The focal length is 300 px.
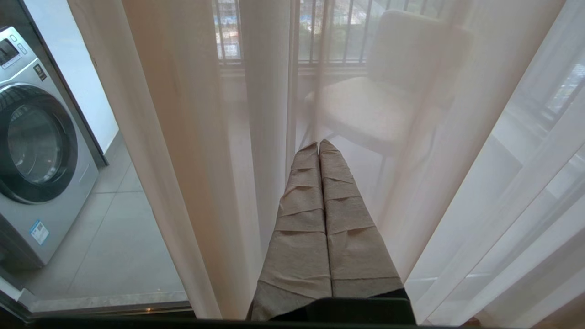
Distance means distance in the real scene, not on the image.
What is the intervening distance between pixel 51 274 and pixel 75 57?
3.523 ft

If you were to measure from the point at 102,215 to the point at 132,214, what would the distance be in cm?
15.3

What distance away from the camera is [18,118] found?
110.6 centimetres

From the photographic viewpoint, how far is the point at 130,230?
4.723 feet

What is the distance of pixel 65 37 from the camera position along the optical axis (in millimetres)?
1429

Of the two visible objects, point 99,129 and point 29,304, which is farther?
point 99,129

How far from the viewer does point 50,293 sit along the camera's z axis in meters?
1.226

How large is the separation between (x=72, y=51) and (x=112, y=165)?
646 millimetres

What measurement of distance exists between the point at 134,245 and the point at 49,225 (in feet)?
1.153

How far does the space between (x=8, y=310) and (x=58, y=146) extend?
67.7 cm

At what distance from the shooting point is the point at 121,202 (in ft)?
5.131

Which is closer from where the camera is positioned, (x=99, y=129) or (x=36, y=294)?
(x=36, y=294)

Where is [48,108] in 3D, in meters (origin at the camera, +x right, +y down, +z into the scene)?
(-1.075, -0.275, 1.253)

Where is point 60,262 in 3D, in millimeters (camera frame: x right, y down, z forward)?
(-1069, 413, 1318)

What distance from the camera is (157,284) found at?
1.255 m

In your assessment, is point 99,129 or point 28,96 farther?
point 99,129

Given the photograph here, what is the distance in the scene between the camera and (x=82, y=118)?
1.515 metres

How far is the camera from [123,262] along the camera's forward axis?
1325 millimetres

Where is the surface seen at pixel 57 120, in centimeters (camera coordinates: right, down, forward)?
(-107.9, -23.0, 130.6)

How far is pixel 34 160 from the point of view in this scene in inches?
46.63

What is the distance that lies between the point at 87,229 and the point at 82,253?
13.8cm
